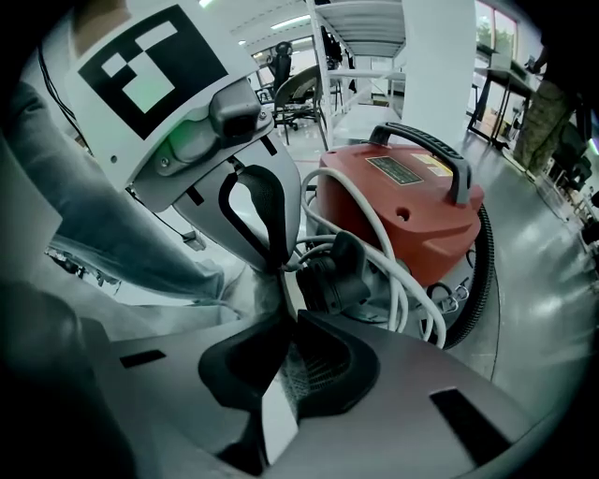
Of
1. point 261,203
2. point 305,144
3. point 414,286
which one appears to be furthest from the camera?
point 305,144

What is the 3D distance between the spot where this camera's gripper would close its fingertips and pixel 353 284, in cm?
6.0

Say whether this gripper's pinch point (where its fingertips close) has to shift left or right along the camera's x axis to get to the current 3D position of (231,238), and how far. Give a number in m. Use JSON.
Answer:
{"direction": "left", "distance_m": 0.052}

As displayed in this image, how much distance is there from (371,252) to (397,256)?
1.18 inches

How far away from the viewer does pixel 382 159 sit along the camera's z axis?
14.7cm

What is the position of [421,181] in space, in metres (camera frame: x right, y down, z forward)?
(0.134, -0.058, 0.116)

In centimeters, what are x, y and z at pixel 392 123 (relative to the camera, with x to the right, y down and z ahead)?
(12.3, -14.3, 13.0)

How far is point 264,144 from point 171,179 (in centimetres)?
8.9

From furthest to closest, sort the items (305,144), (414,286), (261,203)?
(305,144), (261,203), (414,286)

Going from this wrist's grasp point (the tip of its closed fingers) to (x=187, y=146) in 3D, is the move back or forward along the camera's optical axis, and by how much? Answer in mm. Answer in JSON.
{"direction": "back", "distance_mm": 22}

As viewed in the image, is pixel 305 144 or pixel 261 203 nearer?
pixel 261 203

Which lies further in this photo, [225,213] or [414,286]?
[225,213]

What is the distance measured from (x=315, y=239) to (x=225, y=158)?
4.80 inches

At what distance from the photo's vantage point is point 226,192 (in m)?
0.12

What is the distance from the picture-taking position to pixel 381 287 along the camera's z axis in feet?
0.39

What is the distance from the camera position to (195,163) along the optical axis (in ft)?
0.31

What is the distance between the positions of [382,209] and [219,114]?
0.477 ft

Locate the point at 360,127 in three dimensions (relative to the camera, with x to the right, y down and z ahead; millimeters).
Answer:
(494, -831, 865)

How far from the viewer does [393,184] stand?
0.12 meters

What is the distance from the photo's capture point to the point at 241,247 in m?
0.13

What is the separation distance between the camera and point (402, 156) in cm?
15.0

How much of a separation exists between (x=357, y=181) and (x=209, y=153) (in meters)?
0.14

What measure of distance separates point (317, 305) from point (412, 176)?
0.554 feet

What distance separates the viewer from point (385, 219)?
3.82 inches

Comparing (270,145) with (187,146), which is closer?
(187,146)

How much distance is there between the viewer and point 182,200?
0.10 meters

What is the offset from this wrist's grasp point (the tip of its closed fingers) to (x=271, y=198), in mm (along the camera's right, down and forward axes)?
(-18, -93, 39)
